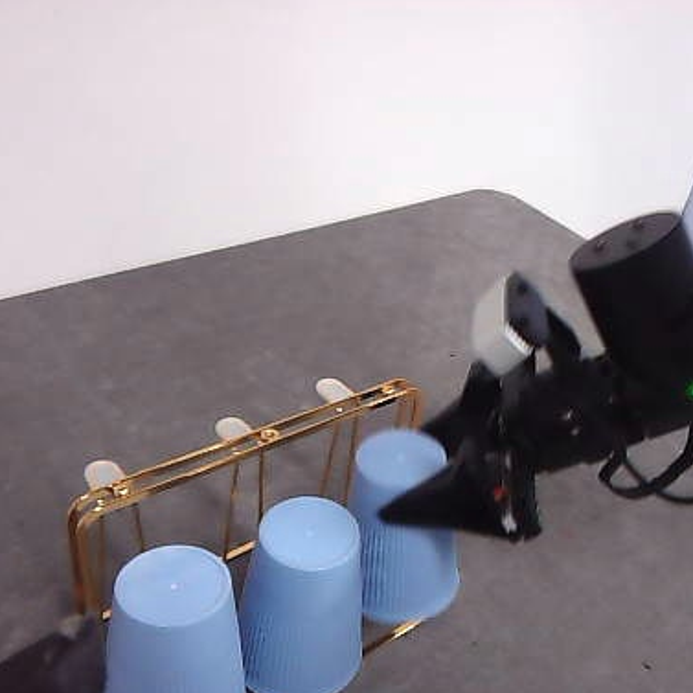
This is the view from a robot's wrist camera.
tcp to the rack seen at (243, 454) along the approach axis, how far
A. 0.333 metres
B. 0.176 metres
Answer:
A
In image terms, is the rack seen at (243, 454) left of the end effector?
A. No
B. Yes
Answer:
B
